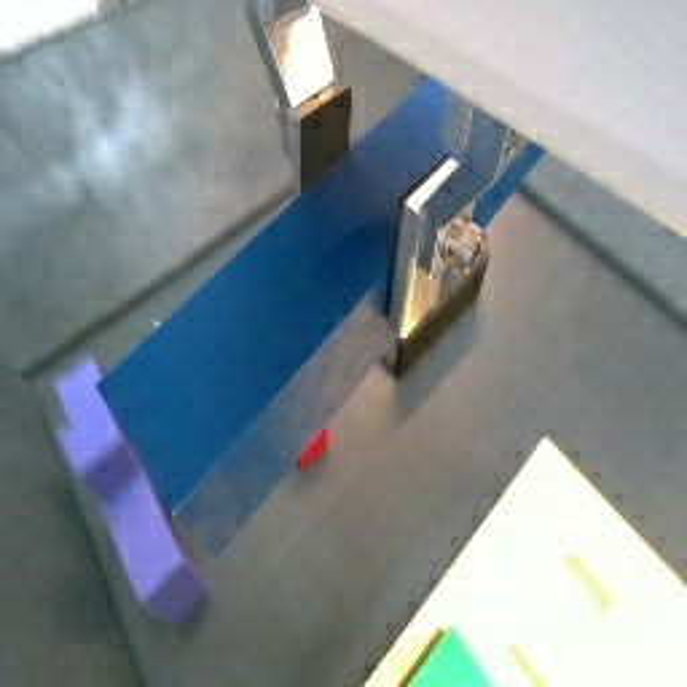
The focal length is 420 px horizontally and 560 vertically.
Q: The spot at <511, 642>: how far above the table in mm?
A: Approximately 53 millimetres
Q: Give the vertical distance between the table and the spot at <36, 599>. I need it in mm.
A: Approximately 40 millimetres
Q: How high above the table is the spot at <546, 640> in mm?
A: Approximately 53 millimetres
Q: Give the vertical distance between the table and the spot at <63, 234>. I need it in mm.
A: Approximately 58 millimetres
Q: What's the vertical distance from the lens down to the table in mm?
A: Approximately 344 millimetres
